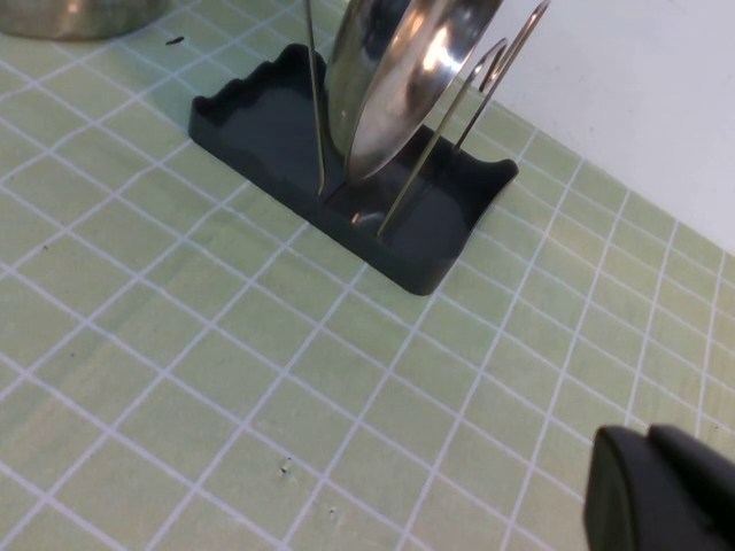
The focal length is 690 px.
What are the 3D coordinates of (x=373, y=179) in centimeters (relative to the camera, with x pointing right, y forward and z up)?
(0.6, 51.4, 8.2)

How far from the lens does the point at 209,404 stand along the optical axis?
1.183ft

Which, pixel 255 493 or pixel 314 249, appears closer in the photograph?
pixel 255 493

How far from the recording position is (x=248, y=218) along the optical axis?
44.6 centimetres

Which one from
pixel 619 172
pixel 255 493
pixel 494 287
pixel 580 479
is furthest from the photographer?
pixel 619 172

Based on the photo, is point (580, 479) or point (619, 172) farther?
point (619, 172)

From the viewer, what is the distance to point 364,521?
1.155 feet

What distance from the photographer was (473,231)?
1.692 ft

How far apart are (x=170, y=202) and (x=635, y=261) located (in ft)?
1.19

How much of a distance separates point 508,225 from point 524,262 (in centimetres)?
3.6

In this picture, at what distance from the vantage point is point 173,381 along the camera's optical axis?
1.185 feet

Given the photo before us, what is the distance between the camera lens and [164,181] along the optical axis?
44.1cm

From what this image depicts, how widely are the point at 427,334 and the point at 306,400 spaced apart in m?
0.10

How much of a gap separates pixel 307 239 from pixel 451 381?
0.13 meters

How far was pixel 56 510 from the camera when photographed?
308 millimetres

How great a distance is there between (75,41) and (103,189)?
5.59 inches

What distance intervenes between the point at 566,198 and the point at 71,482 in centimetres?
43.2

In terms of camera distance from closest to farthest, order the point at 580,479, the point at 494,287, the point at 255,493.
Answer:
the point at 255,493 < the point at 580,479 < the point at 494,287

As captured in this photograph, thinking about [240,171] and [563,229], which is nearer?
[240,171]

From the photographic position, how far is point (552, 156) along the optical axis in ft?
2.01

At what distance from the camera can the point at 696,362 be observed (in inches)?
20.29

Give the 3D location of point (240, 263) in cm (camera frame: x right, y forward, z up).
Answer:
(-7.6, 42.2, 1.6)

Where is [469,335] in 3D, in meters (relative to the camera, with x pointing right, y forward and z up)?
(0.067, 0.452, -0.029)
